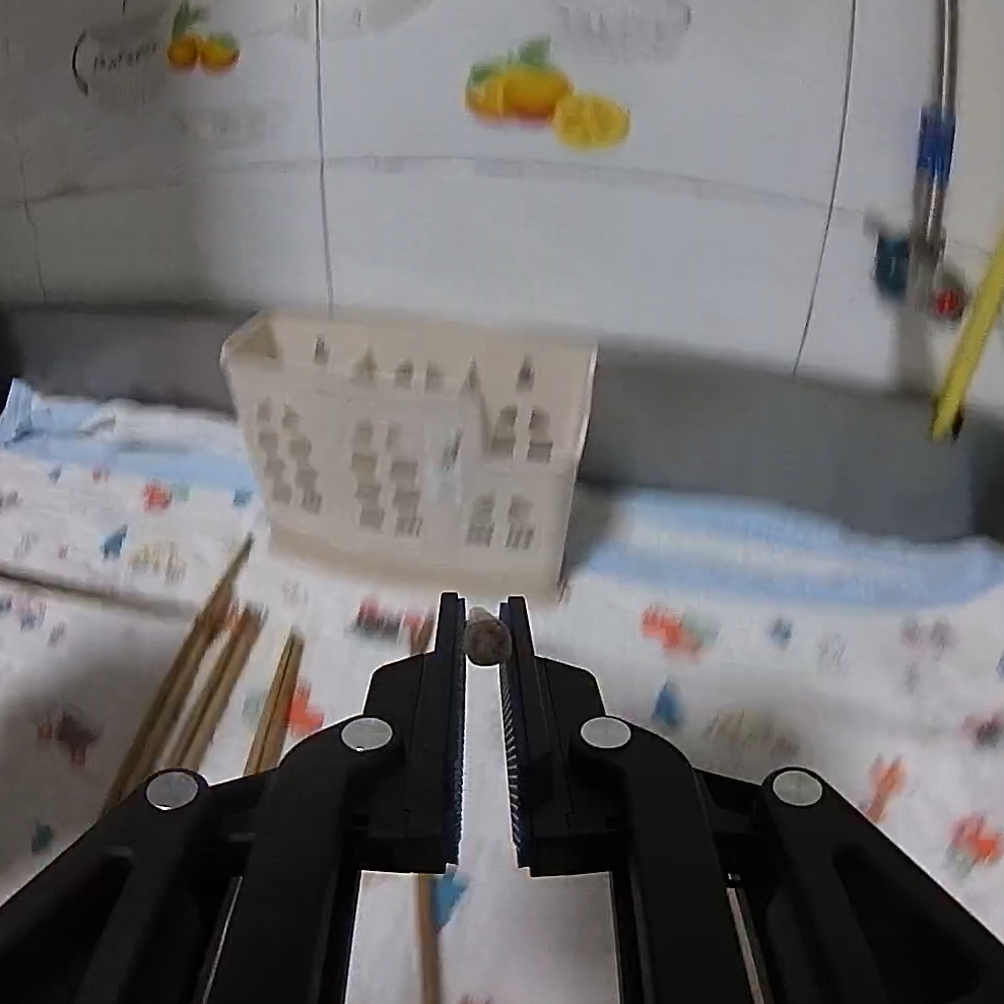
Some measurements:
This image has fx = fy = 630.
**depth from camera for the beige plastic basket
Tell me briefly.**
12.2 inches.

